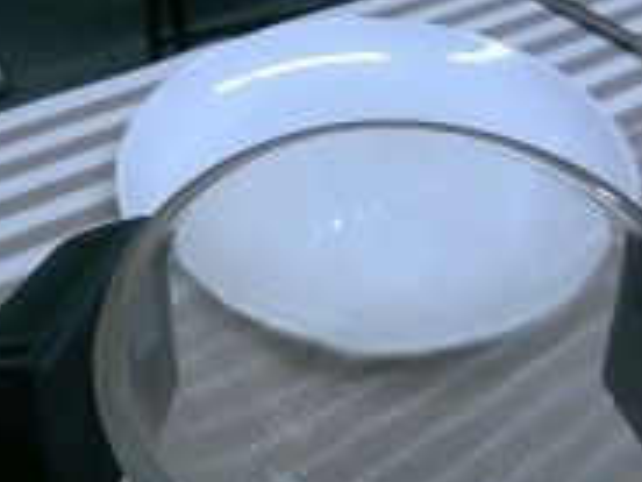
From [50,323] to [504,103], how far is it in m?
0.289

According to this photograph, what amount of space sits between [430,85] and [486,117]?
0.102ft

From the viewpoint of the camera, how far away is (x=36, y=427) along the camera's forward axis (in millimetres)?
71

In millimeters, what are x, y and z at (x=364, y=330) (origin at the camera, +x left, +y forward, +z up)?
(-7, 125, -15)

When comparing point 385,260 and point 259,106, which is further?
point 259,106

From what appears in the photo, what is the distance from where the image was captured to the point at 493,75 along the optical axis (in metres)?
0.343

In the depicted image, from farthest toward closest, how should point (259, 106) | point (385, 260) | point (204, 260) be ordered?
1. point (259, 106)
2. point (385, 260)
3. point (204, 260)

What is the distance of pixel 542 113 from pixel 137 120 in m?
0.171

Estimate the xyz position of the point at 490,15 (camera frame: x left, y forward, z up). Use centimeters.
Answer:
(-9.1, 40.8, 12.1)

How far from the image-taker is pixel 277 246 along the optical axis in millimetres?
111

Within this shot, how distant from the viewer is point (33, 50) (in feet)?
4.950

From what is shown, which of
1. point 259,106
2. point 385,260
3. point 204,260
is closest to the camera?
point 204,260

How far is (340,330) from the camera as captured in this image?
0.124m

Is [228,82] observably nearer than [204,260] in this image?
No

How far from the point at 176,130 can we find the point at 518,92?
0.150m

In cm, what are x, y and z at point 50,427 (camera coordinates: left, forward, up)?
(2.6, 7.1, -1.8)

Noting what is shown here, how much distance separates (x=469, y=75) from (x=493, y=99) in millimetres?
18

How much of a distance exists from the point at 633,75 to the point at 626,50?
0.022 meters

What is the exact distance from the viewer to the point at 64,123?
339mm

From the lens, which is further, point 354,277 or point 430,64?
point 430,64

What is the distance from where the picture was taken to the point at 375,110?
0.336m

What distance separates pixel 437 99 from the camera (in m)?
0.342

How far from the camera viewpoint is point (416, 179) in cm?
11.3
